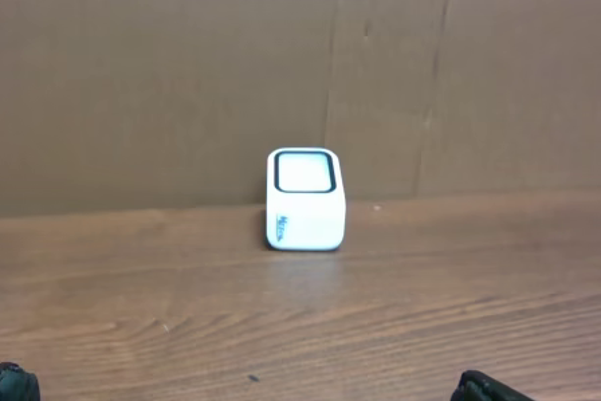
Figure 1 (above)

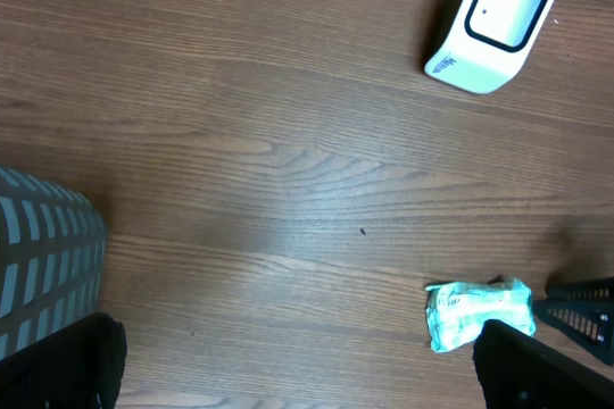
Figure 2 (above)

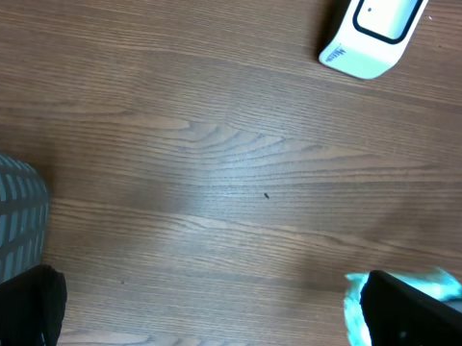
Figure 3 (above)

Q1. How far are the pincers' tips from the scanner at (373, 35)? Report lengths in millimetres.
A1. 397 millimetres

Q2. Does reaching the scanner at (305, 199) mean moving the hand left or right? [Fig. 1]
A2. right

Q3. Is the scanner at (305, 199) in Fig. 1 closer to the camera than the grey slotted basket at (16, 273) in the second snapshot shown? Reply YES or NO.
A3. NO

